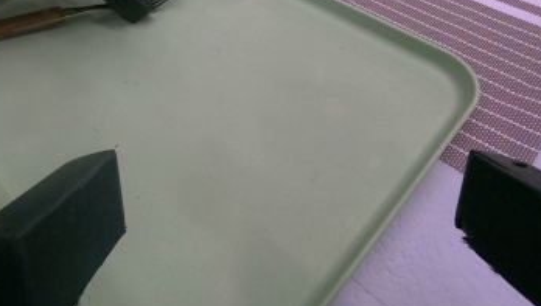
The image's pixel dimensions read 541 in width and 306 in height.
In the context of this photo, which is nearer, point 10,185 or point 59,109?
point 10,185

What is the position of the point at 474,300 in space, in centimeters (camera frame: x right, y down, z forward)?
(9.6, 6.9, 16.4)

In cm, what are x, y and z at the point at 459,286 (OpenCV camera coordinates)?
(9.0, 6.4, 16.7)

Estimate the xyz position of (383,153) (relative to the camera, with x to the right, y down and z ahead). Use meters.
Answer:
(0.066, 0.000, 0.202)

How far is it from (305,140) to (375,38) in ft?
0.337

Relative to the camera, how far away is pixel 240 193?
0.635 feet

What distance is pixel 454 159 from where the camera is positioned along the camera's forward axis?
0.659 ft

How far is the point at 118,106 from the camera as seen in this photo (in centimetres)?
23.0

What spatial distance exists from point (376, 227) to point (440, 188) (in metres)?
0.049

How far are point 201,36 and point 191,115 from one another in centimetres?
7.8

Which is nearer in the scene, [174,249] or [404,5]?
[174,249]

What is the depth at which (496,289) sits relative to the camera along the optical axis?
0.544ft

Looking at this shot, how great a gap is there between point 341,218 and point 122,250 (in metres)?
0.118

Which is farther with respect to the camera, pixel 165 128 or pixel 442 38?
pixel 442 38

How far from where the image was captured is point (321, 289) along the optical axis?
165mm

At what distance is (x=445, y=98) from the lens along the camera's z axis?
219 mm

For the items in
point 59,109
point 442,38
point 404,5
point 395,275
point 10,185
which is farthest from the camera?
point 404,5

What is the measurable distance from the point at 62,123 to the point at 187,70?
93 mm

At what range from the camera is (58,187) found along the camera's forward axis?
0.222 feet

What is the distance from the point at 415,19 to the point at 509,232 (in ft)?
0.756

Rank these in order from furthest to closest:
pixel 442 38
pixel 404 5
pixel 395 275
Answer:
pixel 404 5
pixel 442 38
pixel 395 275

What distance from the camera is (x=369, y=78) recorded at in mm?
231

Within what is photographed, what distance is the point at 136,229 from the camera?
18.5 centimetres
